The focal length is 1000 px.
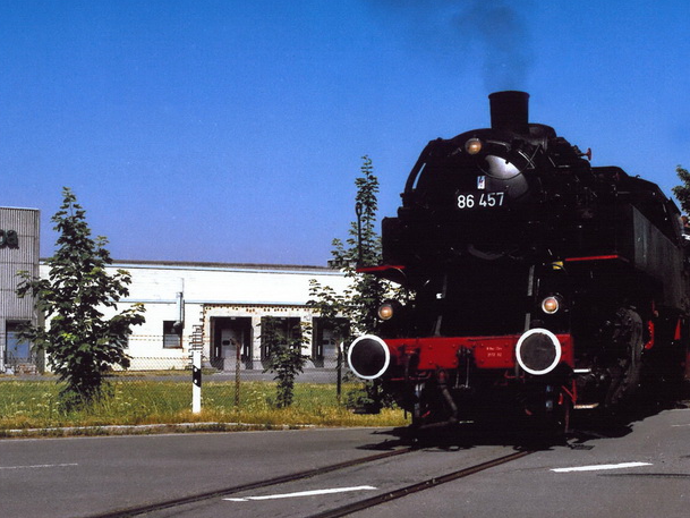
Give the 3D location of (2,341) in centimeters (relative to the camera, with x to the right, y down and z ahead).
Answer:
(-1419, 343, 4156)

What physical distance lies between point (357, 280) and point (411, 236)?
4.59 meters

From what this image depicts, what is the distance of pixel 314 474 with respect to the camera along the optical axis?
9.23m

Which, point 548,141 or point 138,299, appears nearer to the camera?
point 548,141

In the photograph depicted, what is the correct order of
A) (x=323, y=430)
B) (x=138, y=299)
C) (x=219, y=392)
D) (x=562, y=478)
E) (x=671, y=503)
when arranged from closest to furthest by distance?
1. (x=671, y=503)
2. (x=562, y=478)
3. (x=323, y=430)
4. (x=219, y=392)
5. (x=138, y=299)

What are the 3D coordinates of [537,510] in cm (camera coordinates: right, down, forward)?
(142, 186, 731)

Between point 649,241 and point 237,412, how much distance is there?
6.73 metres

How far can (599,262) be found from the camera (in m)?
11.9

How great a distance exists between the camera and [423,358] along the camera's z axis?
11.7 m

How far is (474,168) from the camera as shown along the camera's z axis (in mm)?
12132

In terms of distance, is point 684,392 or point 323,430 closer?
point 323,430

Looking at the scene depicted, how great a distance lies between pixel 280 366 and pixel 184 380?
39.3 feet

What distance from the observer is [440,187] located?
12394 mm

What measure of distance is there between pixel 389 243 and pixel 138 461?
14.3 feet

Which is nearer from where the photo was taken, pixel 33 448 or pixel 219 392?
pixel 33 448

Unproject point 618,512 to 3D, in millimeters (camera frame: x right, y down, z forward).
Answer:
(1977, 1837, 7152)

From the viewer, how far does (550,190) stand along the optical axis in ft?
38.9

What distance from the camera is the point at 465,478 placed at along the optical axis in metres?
9.00

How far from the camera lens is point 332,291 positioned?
17.0 metres

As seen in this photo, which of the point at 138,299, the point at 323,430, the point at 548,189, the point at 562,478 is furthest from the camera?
the point at 138,299

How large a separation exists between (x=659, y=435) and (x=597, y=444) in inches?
56.0

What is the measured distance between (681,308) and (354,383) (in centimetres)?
660

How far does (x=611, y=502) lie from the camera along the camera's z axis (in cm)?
759
